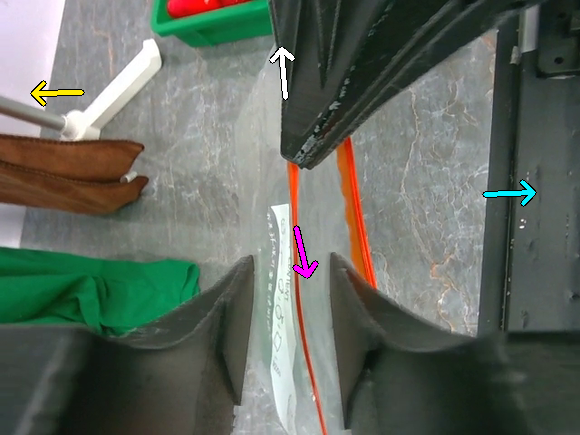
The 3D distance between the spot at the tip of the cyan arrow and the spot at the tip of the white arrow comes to 0.28 meters.
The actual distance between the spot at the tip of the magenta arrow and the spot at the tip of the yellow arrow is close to 0.60 meters.
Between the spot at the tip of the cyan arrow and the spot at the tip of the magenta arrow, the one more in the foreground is the spot at the tip of the cyan arrow.
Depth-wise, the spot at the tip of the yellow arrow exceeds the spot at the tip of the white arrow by 0.50 meters.
